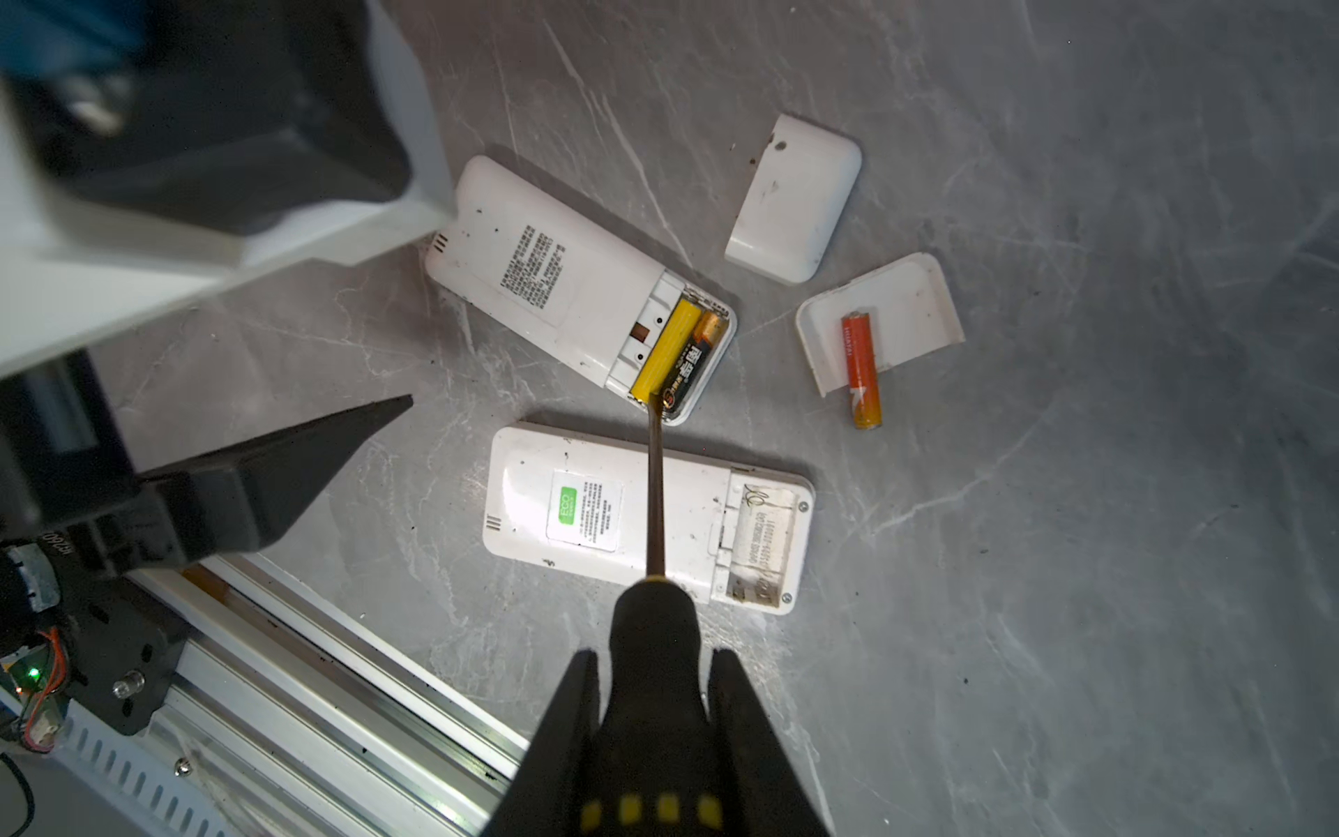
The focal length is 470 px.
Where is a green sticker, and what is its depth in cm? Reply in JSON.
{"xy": [569, 492], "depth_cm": 19.8}
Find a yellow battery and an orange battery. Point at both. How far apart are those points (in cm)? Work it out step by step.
Yellow battery: at (685, 315), depth ≈ 19.1 cm
Orange battery: at (862, 370), depth ≈ 18.3 cm
Offset across the image ≈ 7.2 cm
Depth offset = 19.1 - 18.3 = 0.8 cm
Straight-line distance = √(offset across the image² + depth offset²) = √(7.2² + 0.8²) = 7.2 cm
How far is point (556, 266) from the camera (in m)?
0.192
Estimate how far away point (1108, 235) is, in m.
0.176
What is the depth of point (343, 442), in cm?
14.9
